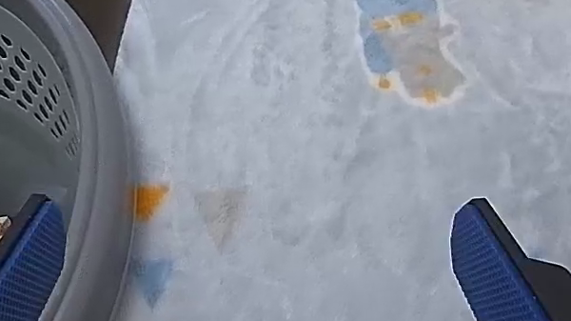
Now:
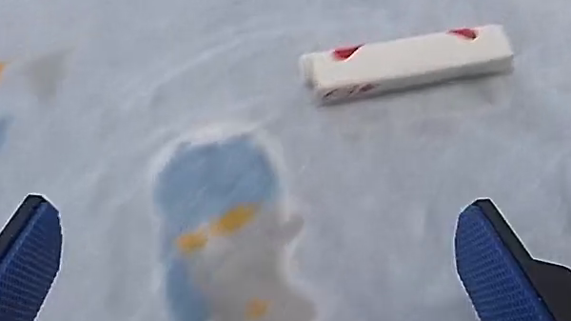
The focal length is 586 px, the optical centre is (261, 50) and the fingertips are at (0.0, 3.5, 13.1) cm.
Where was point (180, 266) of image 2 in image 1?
[374, 36]
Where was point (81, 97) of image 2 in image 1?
out of view
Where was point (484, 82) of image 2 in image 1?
out of view
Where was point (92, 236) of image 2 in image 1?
[312, 12]
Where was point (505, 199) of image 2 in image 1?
out of view
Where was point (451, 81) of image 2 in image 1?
out of view
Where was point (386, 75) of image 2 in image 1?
out of view
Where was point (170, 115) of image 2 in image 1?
out of view
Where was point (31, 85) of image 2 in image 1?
out of view
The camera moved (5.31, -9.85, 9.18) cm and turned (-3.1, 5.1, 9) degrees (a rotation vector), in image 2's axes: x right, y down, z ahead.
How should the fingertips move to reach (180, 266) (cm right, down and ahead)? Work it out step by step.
Match in image 1: (374, 36)
Lens distortion: noticeable, but triangulation still works here
Without the rotation = (374, 36) rotated by (3.1, -5.1, -9) degrees = (315, -9)
Shift in y = -9 - 266 = -275 px
Pixels from centre = -9 - 50 = -59 px
Depth = (focal length * move down - pixels from centre * move ahead) / shift = (586 * (-9.85) - (-59) * 9.18) / (-275) = (-5772.1 - (-541.62)) / (-275) = -5230.48 / (-275) = 19.0 cm
Right of the camera ≈ -2.8 cm
Down from the camera ≈ 7.4 cm
From the fingertips = (right, down, depth) - fingertips = (-2.8, 7.4, 19.0) - (0.0, 3.5, 13.1) = (-2.8, 3.9, 5.9) cm
Is that point where the fingertips would close? no
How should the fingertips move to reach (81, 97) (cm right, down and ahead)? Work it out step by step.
Match in image 1: out of view, so can't triangulate
Depth by eye ≈ 22.1 cm
Right of the camera ≈ -7.0 cm
Down from the camera ≈ 1.8 cm
From the fingertips = (right, down, depth) - fingertips = (-7.0, 1.8, 22.1) - (0.0, 3.5, 13.1) = (-7.0, -1.7, 9.0) cm
Is that point where the fingertips would close? no
